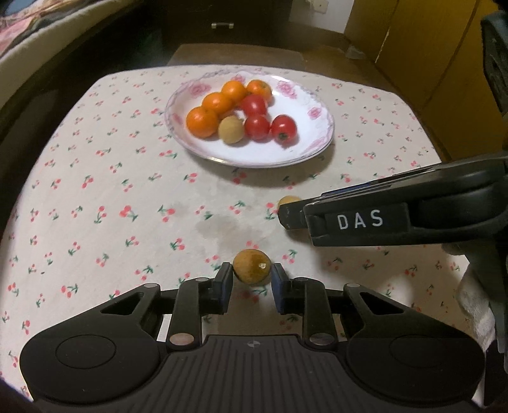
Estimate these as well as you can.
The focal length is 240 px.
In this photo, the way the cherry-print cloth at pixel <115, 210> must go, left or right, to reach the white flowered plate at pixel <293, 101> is right.
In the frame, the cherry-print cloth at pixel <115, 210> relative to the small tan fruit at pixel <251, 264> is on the left.
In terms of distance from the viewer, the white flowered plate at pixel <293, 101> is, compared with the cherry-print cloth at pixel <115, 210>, farther.
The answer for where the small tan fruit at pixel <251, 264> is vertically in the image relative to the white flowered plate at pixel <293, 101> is down.
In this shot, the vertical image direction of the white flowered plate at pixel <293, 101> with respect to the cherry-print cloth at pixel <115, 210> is up.
